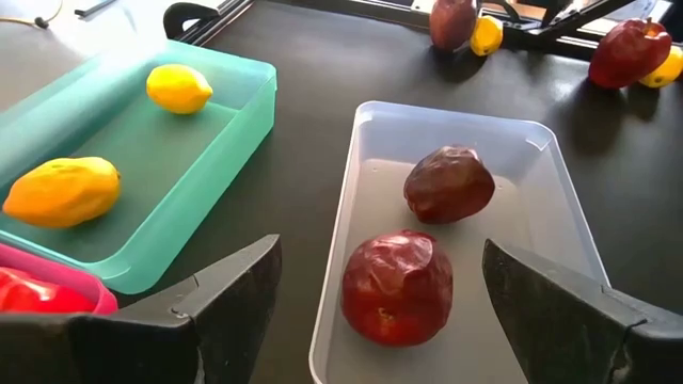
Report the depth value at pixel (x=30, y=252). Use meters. 0.216 m or so.
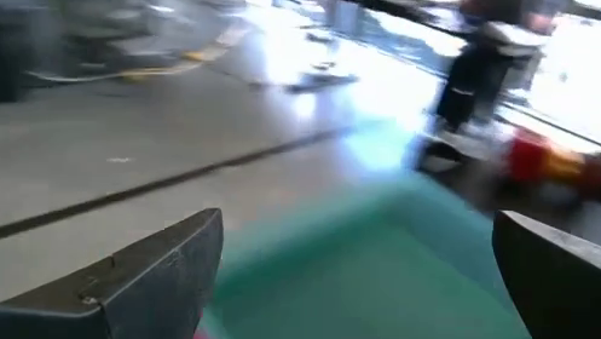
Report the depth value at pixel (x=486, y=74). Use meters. 2.075 m or so.
